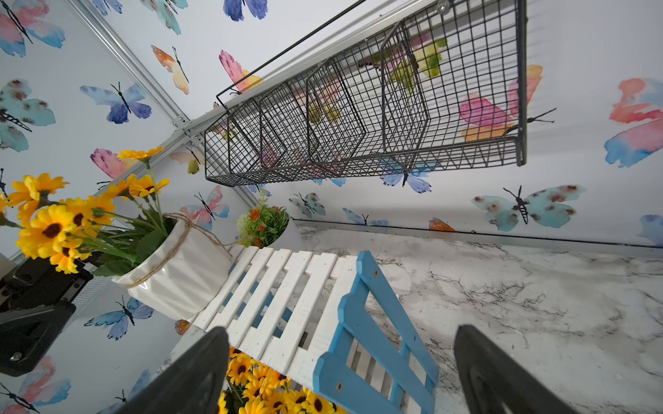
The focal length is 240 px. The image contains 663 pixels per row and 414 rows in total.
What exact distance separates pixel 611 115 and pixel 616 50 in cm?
7.2

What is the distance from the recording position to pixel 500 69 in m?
0.295

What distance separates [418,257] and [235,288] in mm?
378

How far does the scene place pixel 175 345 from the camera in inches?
29.96

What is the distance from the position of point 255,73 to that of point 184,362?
514 mm

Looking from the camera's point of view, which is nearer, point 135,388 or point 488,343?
point 488,343

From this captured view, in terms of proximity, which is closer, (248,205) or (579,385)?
(579,385)

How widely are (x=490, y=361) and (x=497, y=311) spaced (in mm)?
385

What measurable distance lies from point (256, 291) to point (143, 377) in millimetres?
751

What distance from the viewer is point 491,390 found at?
0.077 metres

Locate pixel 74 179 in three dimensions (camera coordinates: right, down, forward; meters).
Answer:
(-0.638, -0.064, 0.600)

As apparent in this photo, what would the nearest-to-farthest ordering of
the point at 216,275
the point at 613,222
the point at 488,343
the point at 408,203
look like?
1. the point at 488,343
2. the point at 216,275
3. the point at 613,222
4. the point at 408,203

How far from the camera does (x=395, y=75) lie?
354 millimetres

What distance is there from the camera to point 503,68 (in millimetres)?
291

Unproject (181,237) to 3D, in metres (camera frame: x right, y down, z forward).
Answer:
(-0.162, 0.030, 0.259)

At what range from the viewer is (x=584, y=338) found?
0.309 metres

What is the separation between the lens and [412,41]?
315 mm

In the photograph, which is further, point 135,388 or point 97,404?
point 135,388

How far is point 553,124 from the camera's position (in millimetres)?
313

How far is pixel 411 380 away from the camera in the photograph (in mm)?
266

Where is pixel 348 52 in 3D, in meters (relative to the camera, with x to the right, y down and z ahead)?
(0.026, -0.210, 0.343)

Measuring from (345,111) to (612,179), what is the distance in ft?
1.323

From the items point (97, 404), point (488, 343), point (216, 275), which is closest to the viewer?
point (488, 343)
